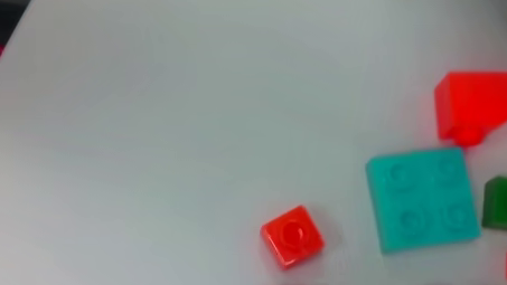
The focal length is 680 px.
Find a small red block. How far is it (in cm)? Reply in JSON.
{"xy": [292, 234], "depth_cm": 21.2}
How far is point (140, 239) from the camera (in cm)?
21.5
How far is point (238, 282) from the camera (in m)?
0.214
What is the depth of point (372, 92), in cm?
23.5
